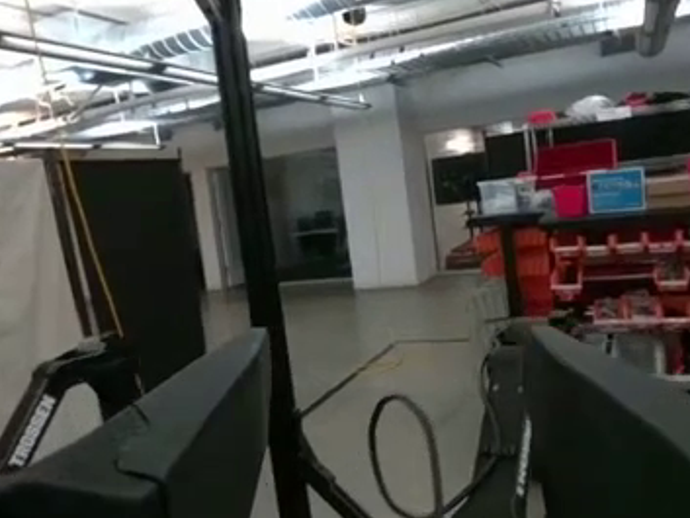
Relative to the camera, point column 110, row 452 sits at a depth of 0.06 m.
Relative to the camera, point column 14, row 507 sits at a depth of 0.04 m.
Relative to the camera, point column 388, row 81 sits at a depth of 5.65 m.
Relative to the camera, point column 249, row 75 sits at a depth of 0.81 m.
